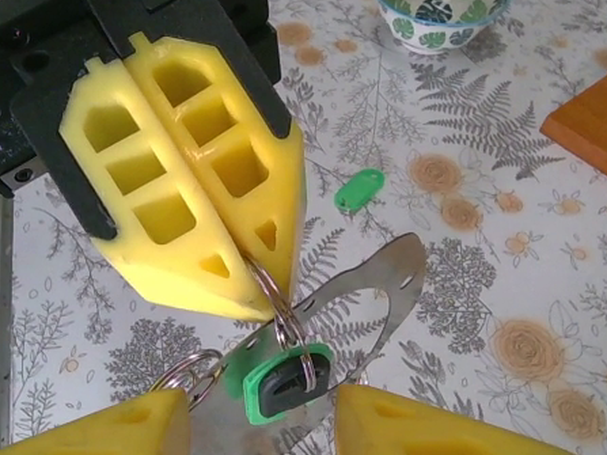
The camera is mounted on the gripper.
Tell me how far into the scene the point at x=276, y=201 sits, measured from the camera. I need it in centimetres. 11.3 cm, roughly.
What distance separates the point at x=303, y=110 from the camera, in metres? Maybe 0.459 m.
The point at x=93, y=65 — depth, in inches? Depth: 4.4 in.
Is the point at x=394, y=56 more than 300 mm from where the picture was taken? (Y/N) Y
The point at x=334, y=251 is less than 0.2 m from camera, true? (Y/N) N
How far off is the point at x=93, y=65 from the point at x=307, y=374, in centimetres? They're about 8.1 cm apart.
